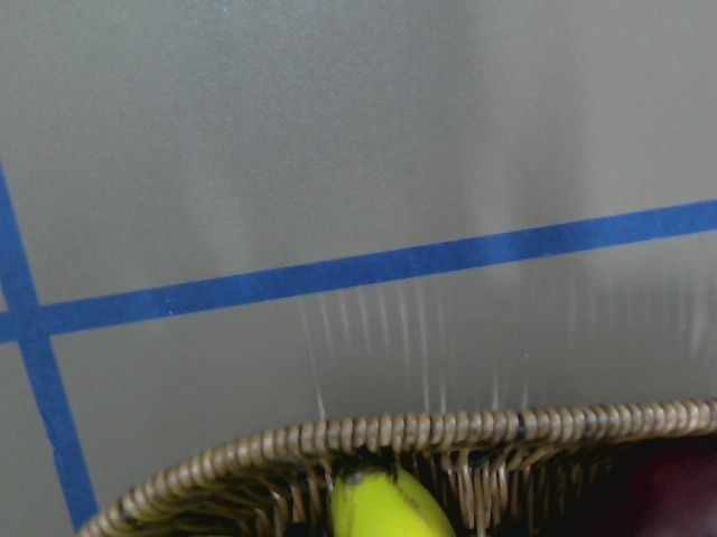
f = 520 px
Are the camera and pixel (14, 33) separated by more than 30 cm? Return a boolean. False
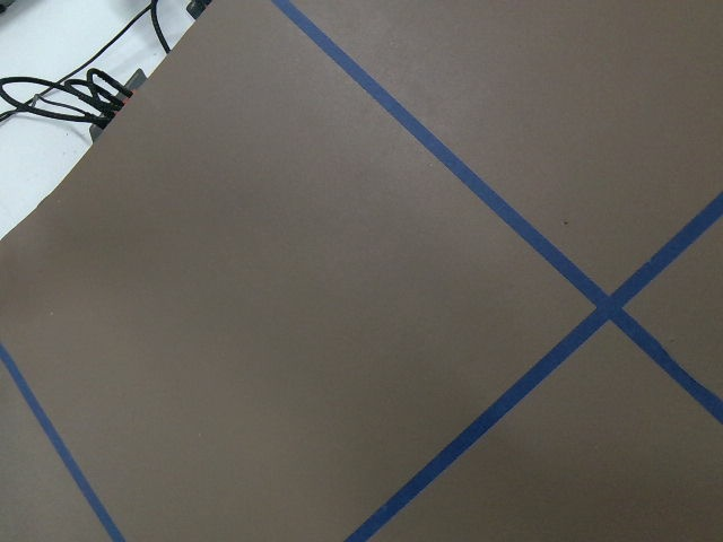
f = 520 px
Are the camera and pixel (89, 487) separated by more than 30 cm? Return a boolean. True
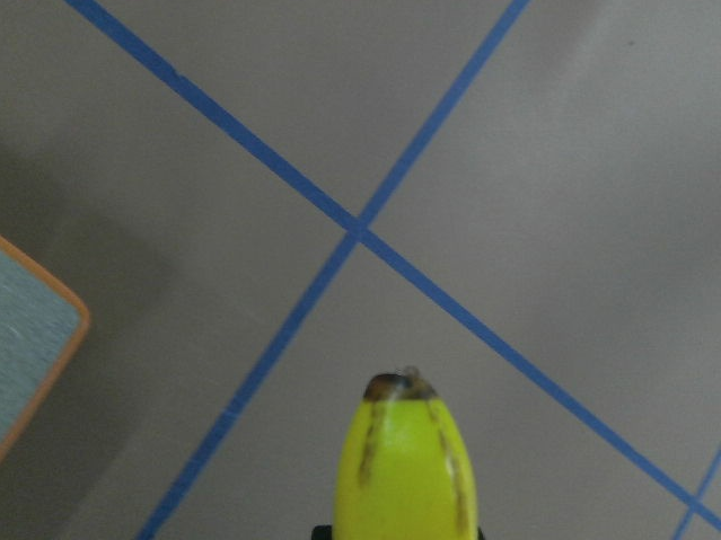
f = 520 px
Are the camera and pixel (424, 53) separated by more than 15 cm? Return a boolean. True
